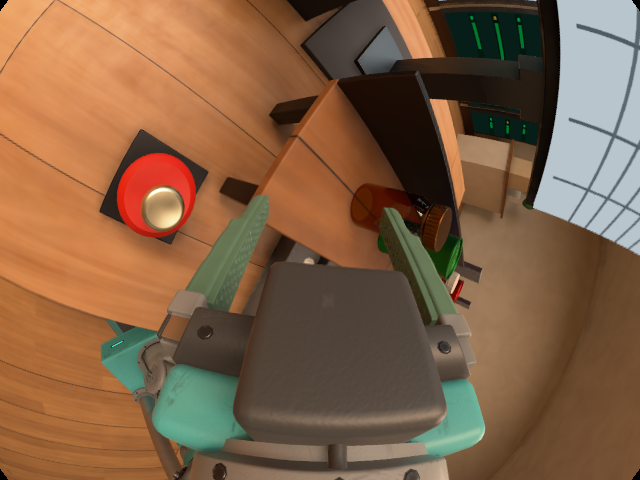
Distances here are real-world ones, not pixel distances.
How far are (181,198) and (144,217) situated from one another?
2.9 cm

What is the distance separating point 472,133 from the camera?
305.5cm

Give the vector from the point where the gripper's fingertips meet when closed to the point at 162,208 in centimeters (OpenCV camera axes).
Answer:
(-10.7, 0.0, -3.7)

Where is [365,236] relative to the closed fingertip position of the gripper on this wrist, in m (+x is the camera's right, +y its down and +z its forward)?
(0.053, 0.016, 0.127)

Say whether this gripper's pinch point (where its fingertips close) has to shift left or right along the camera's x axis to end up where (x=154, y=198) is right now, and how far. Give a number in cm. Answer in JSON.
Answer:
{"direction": "left", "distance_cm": 11.0}

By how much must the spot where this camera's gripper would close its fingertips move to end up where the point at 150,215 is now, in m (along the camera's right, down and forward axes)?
(-0.114, 0.004, -0.042)

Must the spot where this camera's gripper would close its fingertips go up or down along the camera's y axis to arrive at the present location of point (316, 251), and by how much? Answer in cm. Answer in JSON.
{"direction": "down", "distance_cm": 3.2}

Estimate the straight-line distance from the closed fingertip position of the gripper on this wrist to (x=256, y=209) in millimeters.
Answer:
50

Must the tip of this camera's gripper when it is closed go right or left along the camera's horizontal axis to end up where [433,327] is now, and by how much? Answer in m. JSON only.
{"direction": "right", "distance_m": 0.031}

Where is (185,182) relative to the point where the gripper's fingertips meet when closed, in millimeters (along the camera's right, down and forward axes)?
(-119, -29, 8)

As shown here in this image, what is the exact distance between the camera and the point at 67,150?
12.0cm

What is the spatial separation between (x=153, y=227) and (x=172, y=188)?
1.14 inches

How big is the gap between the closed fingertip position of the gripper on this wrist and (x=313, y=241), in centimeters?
6.9

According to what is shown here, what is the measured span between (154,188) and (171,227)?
0.029 m

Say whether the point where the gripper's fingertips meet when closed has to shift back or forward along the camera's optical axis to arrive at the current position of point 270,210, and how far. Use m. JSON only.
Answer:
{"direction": "forward", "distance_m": 0.019}

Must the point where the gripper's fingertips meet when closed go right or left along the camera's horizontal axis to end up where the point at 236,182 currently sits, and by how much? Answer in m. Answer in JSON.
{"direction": "left", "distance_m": 0.092}

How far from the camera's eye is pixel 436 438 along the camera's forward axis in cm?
3.5

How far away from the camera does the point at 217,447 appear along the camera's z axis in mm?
32

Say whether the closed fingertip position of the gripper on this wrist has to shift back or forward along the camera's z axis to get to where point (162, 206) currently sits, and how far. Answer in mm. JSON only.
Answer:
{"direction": "back", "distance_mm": 37}

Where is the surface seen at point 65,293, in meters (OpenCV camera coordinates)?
(-0.282, 0.059, 0.148)
